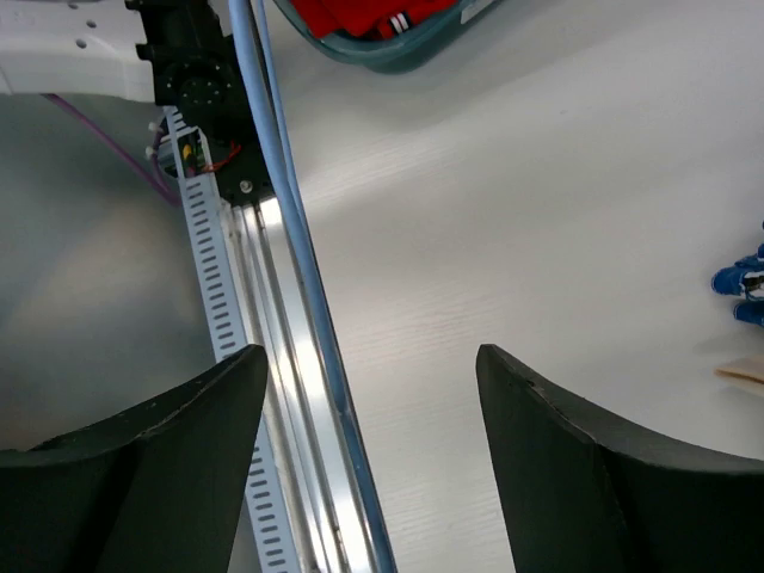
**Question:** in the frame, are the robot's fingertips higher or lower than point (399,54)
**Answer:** The robot's fingertips are lower in the frame.

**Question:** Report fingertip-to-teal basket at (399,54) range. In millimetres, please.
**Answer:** Close to 344 millimetres.

